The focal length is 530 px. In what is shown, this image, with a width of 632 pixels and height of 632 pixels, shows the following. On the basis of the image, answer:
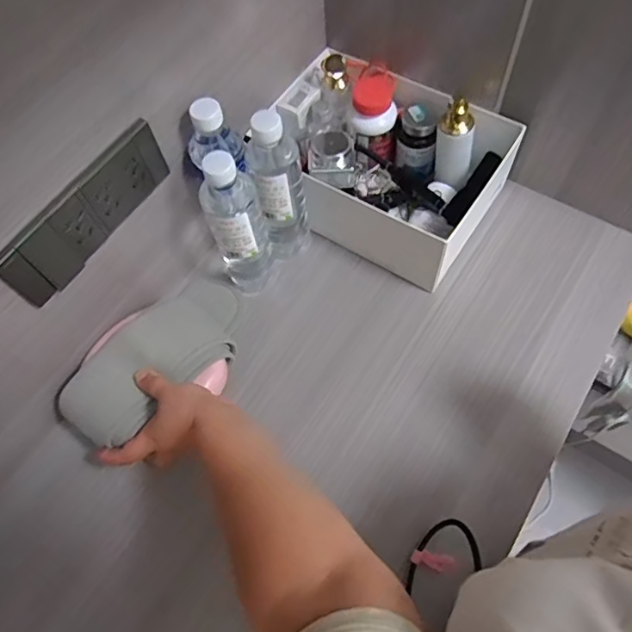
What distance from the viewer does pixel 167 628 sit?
22.27 inches

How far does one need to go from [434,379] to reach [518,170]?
327 mm

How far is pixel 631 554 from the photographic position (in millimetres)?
295

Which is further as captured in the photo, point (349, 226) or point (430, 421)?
point (349, 226)

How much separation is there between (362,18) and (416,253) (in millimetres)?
309

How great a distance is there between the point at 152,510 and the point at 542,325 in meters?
0.514

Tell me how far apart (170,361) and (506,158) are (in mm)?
493

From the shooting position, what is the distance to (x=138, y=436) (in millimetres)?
553

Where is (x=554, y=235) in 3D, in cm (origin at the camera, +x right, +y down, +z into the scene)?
(31.1, -10.5, 69.5)

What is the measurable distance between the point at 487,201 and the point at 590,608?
534 mm

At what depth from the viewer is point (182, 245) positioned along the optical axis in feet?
2.274

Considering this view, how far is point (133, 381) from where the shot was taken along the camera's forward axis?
0.579m

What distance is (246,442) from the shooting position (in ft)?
1.548

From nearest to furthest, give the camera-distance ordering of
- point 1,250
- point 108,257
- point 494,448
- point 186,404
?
point 1,250
point 186,404
point 494,448
point 108,257

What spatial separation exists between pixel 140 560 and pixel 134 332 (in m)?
0.257

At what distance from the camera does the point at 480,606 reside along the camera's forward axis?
282 millimetres

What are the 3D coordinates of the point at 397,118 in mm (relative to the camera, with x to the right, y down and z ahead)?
(108, -262, 706)

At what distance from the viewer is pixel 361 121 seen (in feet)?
2.283

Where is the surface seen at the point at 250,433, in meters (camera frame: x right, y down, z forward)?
(-0.060, 0.107, 0.486)

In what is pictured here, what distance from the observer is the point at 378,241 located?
0.658 metres

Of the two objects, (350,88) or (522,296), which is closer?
(522,296)

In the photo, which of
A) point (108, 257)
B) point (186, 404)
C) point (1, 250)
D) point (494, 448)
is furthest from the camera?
point (108, 257)

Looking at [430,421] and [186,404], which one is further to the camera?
[430,421]
